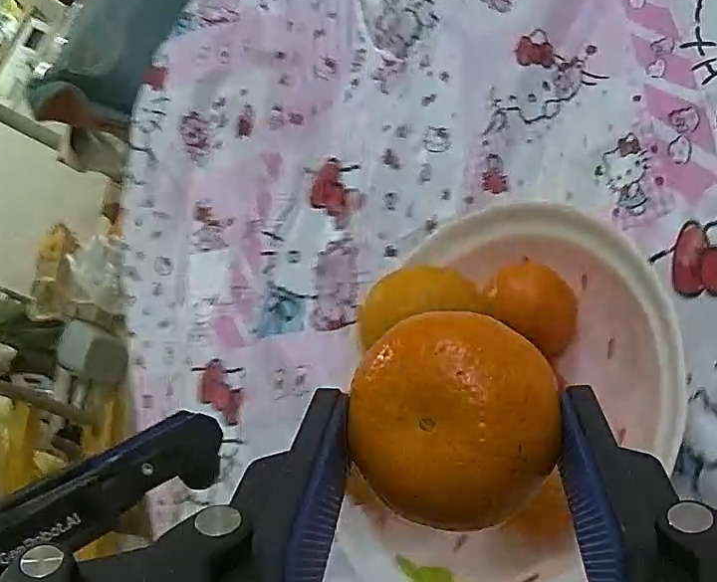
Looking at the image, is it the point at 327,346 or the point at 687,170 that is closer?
the point at 687,170

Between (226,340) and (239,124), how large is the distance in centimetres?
20.6

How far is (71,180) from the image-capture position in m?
2.56

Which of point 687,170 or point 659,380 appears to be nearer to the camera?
point 659,380

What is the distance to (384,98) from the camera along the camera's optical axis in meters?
0.42

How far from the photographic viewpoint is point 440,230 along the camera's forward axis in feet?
1.03

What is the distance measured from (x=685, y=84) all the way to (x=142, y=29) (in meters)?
0.55

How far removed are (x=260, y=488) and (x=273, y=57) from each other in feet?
1.63

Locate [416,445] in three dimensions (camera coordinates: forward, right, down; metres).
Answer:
(0.106, 0.010, 0.027)

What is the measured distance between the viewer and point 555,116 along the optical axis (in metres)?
0.30

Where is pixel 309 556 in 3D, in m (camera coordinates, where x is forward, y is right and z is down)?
(0.084, -0.008, 0.039)

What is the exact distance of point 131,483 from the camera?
21.1 cm

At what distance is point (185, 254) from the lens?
1.709ft

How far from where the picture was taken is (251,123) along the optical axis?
1.702 ft

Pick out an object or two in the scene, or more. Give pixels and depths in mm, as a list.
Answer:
- tangerine (454, 419): 105 mm

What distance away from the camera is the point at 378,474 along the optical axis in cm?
11.1

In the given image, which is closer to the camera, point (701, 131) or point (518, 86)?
point (701, 131)
